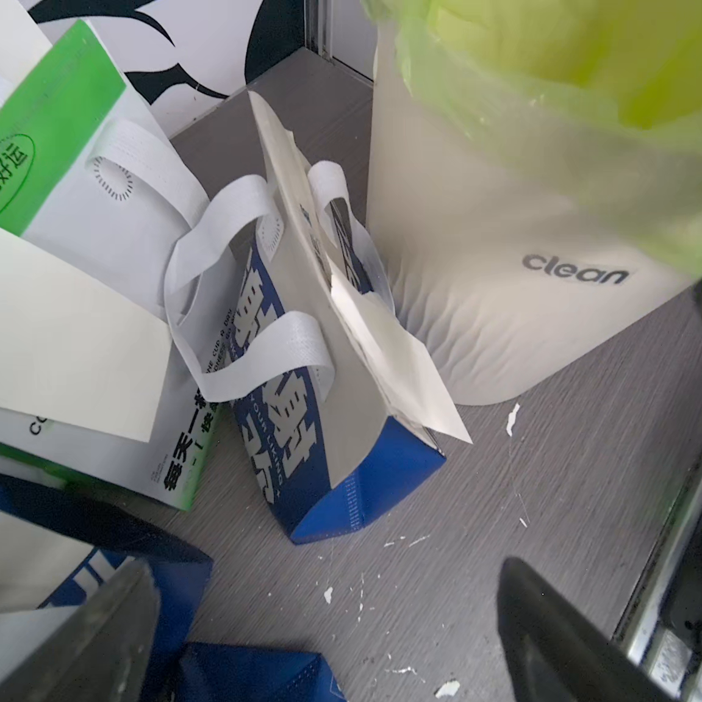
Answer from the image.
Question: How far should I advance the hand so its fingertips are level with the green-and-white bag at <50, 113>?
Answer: 161 mm.

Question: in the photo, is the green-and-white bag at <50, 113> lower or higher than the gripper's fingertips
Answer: Higher.

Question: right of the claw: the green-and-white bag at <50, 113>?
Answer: No.

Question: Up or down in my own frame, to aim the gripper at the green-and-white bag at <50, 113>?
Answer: Up.

